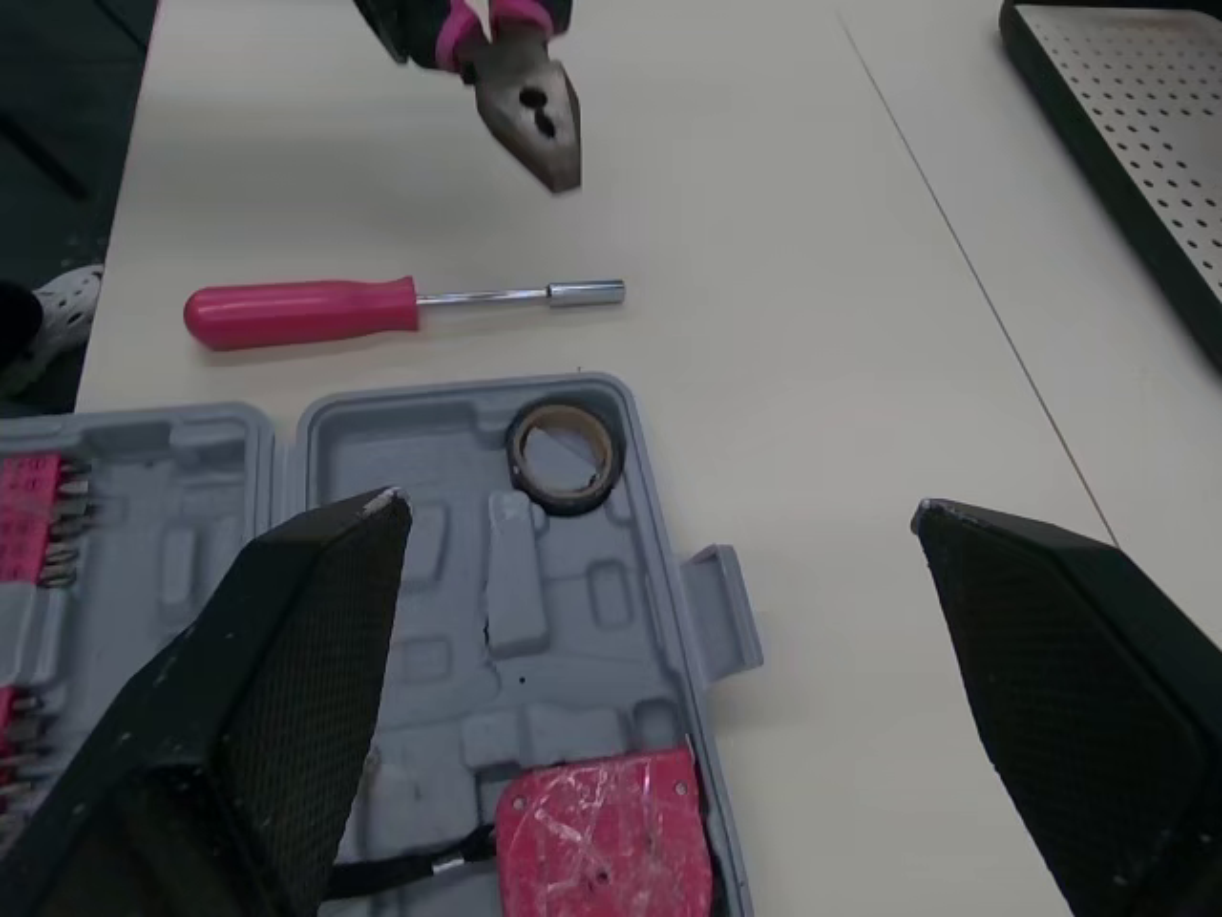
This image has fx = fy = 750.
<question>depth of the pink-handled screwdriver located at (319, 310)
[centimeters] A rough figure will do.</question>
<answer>~29cm</answer>
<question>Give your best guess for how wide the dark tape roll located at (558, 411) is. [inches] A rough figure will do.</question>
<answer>~2in</answer>
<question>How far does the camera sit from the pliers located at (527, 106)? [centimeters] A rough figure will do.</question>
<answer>~23cm</answer>
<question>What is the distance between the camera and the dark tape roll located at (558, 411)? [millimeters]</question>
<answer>~278mm</answer>
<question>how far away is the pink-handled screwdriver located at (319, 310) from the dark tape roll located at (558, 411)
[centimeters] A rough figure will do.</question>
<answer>~10cm</answer>
